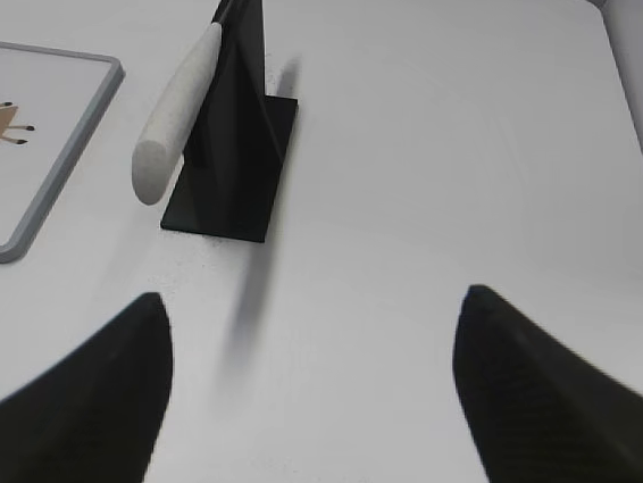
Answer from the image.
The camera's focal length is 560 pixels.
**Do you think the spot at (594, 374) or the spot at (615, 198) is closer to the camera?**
the spot at (594, 374)

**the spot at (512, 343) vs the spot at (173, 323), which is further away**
the spot at (173, 323)

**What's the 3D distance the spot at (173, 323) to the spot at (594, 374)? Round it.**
approx. 0.33m

